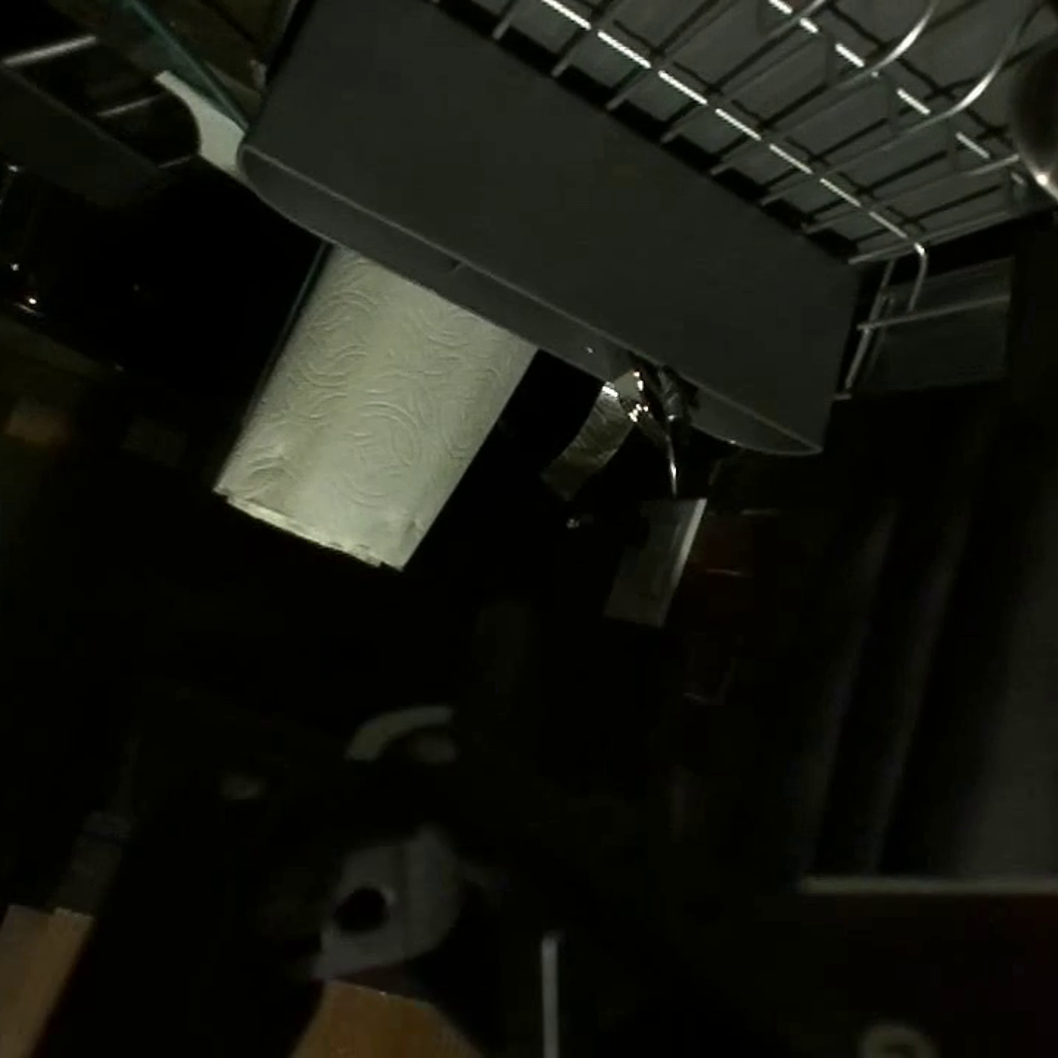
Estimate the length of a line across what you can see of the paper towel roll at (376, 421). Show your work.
True size ≈ 12.9 cm
Endpoints: (272, 368), (464, 467)
Apparent size = √((464 − 272)² + (467 − 368)²) = 216 px
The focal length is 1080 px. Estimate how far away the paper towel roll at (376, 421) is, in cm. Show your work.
Distance from the camera = focal length × true size / apparent size = 1080 × 12.9 / 216 = 64.5 cm
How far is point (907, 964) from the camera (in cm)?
8.2
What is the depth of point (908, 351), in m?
0.539
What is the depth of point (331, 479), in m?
0.626
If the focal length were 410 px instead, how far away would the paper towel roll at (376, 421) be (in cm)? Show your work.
Distance from the camera = focal length × true size / apparent size = 410 × 12.9 / 216 = 24.5 cm
